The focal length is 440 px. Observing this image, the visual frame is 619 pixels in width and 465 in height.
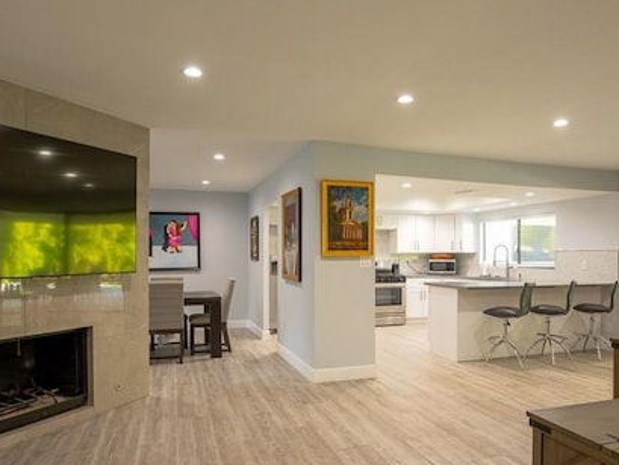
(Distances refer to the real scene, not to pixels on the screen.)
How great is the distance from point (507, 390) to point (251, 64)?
3.67m

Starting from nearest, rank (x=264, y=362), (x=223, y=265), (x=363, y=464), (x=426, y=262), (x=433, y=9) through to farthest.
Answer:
(x=433, y=9) → (x=363, y=464) → (x=264, y=362) → (x=223, y=265) → (x=426, y=262)

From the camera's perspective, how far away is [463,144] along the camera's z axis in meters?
4.73

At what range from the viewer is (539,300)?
582 cm

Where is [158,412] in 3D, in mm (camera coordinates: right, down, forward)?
(-1249, 1492, 3570)

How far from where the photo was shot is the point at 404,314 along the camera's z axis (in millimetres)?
8219

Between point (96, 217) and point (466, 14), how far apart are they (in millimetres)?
2859

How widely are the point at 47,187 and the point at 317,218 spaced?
237 centimetres

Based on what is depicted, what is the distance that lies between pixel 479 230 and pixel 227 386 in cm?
646

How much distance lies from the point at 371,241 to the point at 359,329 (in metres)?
0.93

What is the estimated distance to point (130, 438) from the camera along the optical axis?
306 centimetres

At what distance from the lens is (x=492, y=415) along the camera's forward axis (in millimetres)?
3471

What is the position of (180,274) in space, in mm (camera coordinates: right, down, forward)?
(-2205, 745, 7572)

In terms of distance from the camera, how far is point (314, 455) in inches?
110

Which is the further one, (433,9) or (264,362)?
(264,362)

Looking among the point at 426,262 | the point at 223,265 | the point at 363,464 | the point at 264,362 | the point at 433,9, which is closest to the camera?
the point at 433,9

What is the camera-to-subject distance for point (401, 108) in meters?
3.56

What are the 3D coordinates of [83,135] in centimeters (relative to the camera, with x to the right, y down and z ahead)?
(-178, -75, 355)

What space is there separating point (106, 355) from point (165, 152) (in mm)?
2357

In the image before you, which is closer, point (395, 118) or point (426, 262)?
point (395, 118)

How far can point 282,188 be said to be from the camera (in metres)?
5.72

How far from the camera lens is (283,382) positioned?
14.6ft

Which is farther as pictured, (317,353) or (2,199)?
(317,353)
